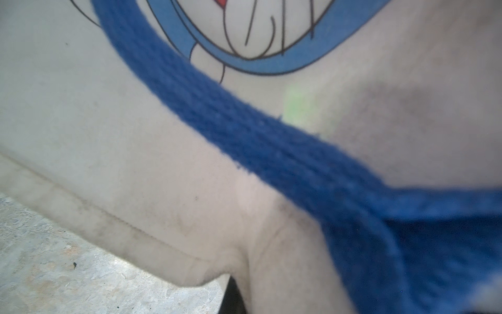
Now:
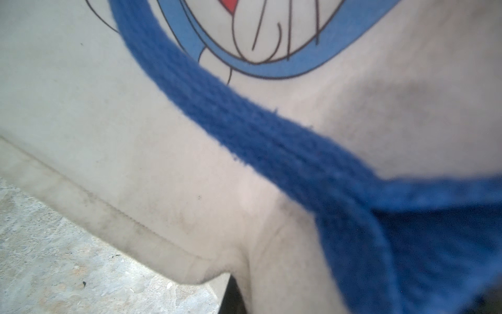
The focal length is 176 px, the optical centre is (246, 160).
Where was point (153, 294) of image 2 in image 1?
[144, 282]
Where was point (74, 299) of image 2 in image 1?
[63, 280]
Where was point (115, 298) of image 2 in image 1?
[105, 282]
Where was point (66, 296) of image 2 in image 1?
[55, 276]
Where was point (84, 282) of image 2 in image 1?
[74, 264]
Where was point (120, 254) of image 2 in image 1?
hidden
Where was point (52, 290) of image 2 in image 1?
[41, 268]
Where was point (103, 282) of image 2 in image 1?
[94, 265]
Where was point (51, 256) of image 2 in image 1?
[43, 232]
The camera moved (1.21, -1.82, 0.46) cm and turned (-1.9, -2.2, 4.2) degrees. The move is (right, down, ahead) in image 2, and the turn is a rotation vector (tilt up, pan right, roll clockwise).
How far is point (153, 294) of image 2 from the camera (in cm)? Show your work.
In image 1: (144, 282)
Lens distortion: small, but non-square pixels can throw off triangulation
Estimated depth ≈ 24.4 cm
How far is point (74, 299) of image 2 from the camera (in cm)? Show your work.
In image 1: (63, 280)
Lens distortion: small, but non-square pixels can throw off triangulation
Estimated depth ≈ 20.9 cm
